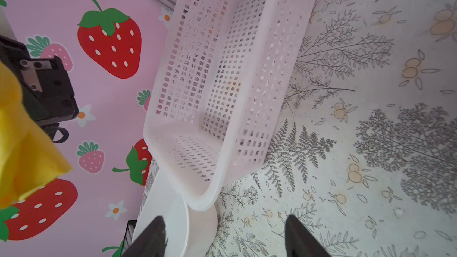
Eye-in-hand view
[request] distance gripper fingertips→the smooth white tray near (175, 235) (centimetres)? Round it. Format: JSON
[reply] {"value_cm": 36}
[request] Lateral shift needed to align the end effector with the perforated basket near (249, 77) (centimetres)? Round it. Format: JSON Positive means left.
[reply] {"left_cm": -2}
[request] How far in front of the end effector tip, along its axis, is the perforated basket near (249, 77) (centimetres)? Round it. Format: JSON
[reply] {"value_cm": 10}
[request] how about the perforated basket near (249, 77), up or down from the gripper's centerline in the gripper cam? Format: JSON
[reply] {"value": "up"}
